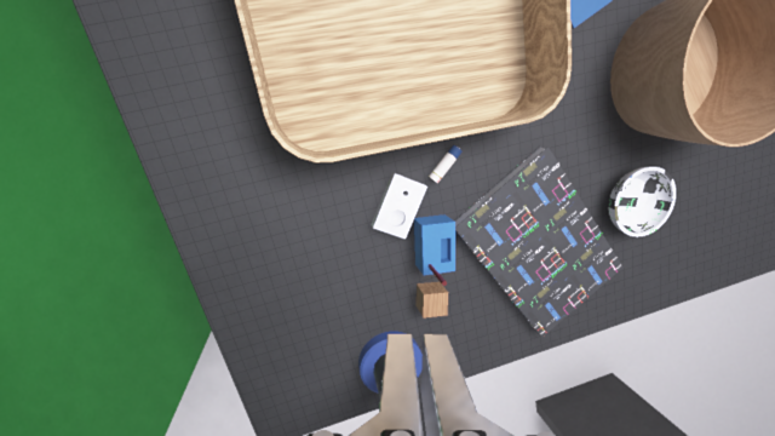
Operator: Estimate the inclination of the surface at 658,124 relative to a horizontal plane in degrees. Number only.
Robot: 85
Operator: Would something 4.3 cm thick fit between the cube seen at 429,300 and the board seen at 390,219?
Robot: Yes.
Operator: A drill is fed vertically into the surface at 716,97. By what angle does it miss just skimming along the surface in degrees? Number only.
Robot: 9
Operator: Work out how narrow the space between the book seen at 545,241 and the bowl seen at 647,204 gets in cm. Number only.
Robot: 2.1
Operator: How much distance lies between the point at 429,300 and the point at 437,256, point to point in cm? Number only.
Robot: 6.3
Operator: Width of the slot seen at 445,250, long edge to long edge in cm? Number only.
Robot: 1.3
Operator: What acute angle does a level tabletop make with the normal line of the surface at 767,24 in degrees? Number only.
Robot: 5
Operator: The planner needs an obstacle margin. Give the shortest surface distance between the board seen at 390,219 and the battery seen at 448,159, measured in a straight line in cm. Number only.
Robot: 1.1
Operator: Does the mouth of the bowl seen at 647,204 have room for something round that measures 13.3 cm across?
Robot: No.
